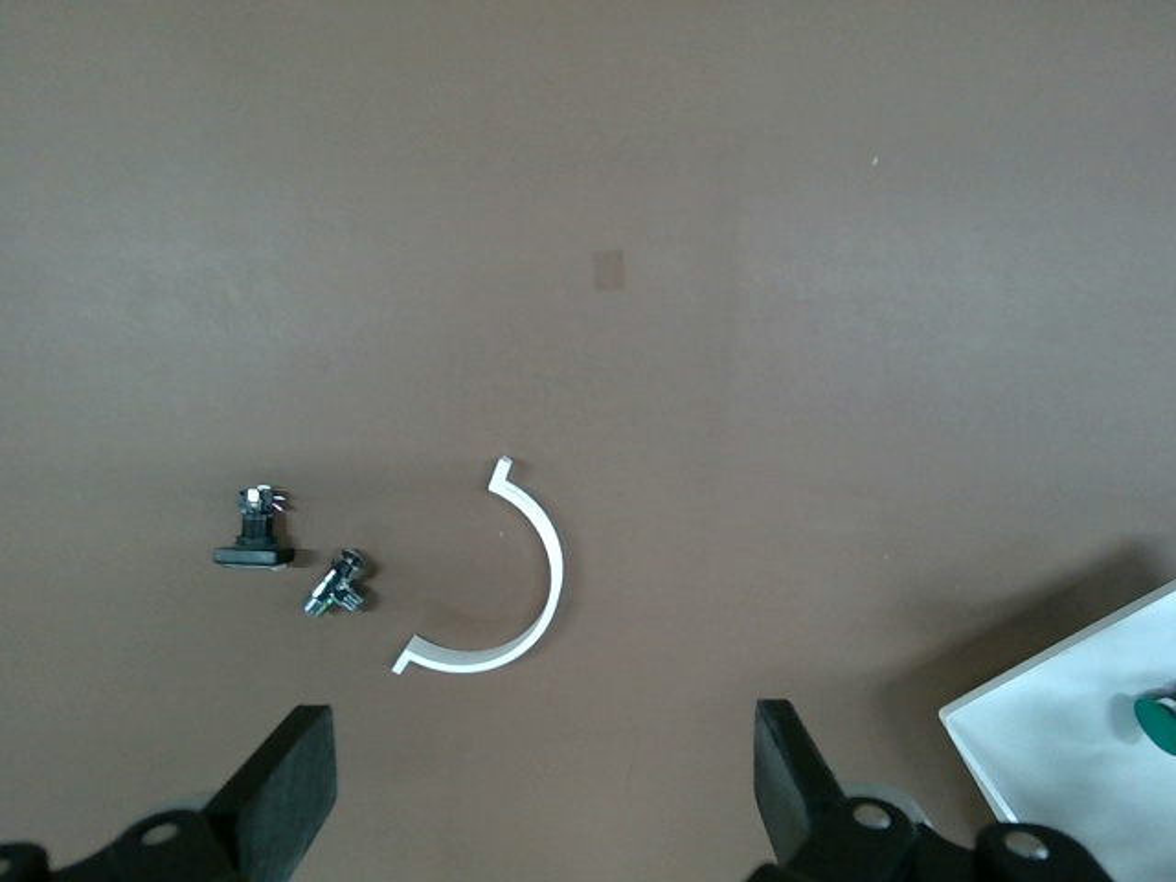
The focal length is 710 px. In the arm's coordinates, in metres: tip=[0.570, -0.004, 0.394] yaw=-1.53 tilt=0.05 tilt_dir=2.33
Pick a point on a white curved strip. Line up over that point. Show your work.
White curved strip: pixel (423, 653)
Going straight down, the gripper lands at: (601, 465)
Gap right in the image ≈ -0.145 m
Gap up in the image ≈ -0.149 m
Image right, in the arm's axes = (cos(yaw), sin(yaw)) = (cos(-1.53), sin(-1.53)) = (0.041, -0.999)
Image up, in the arm's axes = (-sin(yaw), cos(yaw)) = (0.999, 0.041)
Move = gap right × image right + gap up × image up = -0.145 × (0.041, -0.999) + (-0.149) × (0.999, 0.041) = (-0.155, 0.139) m
New position = tip + move = (0.570, -0.004) + (-0.155, 0.139) = (0.415, 0.135) m
Length of the move = √((-0.155)² + 0.139²) = 0.208 m
Lined up before the move (within 0.02 m)? 0.208 ≥ 0.02, so no
